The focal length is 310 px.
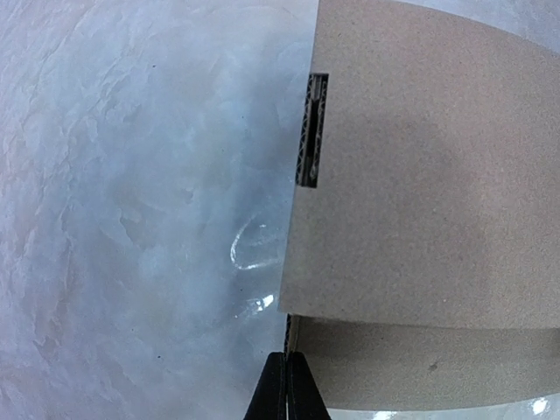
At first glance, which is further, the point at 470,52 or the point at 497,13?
the point at 497,13

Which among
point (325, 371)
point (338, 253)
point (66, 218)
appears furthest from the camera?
point (66, 218)

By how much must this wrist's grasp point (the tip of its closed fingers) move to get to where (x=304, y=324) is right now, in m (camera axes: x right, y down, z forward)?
(0.008, -0.005, 0.023)

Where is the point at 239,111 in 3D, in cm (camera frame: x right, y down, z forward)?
(-1.8, -4.4, 13.2)

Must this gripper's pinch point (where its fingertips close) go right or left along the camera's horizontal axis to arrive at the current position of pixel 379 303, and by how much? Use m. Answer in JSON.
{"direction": "right", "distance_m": 0.022}

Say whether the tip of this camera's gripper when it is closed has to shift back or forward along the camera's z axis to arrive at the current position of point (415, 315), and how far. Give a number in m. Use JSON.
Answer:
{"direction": "back", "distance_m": 0.026}

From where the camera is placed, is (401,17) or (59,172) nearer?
(401,17)

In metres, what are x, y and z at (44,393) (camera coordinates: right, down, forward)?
(-0.155, 0.120, 0.135)

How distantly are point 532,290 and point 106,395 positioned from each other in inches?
7.71

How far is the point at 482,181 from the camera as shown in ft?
0.226

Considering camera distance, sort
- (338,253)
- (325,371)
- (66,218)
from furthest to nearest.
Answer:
(66,218) > (325,371) > (338,253)

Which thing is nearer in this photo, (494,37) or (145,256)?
(494,37)

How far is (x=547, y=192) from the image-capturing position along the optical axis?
6.6 centimetres

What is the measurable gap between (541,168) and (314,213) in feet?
0.228

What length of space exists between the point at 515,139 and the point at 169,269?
0.140 meters

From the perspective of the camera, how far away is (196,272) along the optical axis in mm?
129

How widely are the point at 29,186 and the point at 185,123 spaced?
11.3 centimetres

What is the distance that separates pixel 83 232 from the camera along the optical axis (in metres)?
0.137

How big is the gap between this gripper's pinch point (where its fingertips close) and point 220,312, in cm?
4.2

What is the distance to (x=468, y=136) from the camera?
7.0 cm

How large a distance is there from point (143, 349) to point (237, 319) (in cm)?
5.2

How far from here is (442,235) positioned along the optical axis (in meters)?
0.069

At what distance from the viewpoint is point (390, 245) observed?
7.0 cm

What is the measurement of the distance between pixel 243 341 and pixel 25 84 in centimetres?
22.3

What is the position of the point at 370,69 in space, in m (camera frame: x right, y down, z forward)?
(0.024, -0.037, 0.074)

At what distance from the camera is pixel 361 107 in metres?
0.073

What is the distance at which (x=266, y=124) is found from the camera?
130 millimetres
